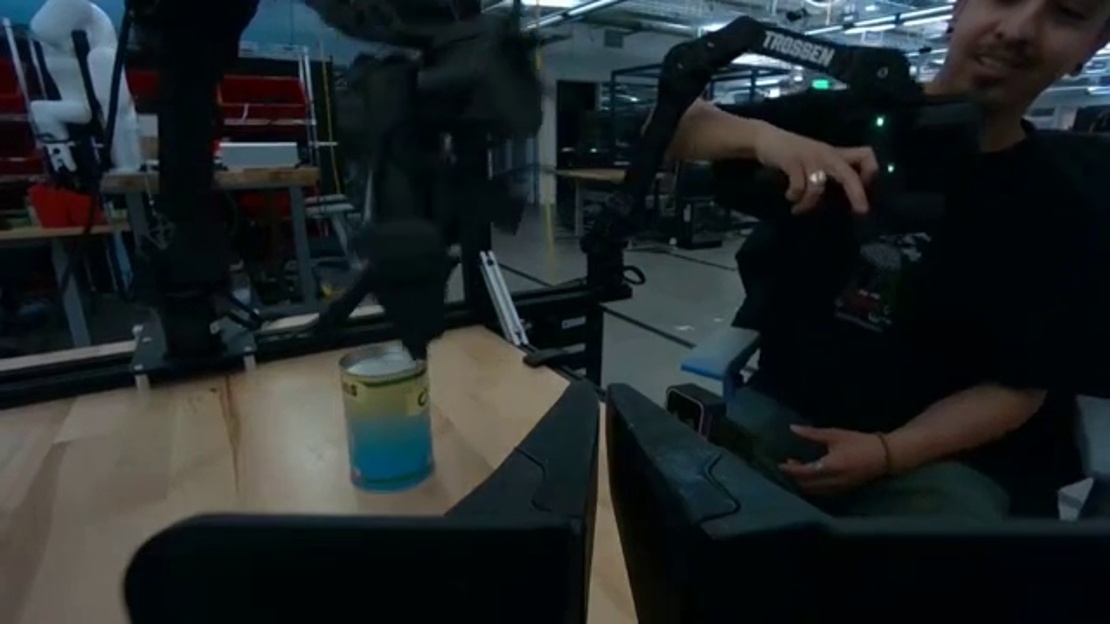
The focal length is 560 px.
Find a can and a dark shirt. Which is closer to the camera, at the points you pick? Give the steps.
Can: at (387, 401), depth: about 40.5 cm
Dark shirt: at (980, 278), depth: about 60.0 cm
Comparison: 40.5 < 60.0
Answer: can
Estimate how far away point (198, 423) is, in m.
0.535
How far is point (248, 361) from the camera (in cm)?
65.9
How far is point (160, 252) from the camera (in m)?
0.584
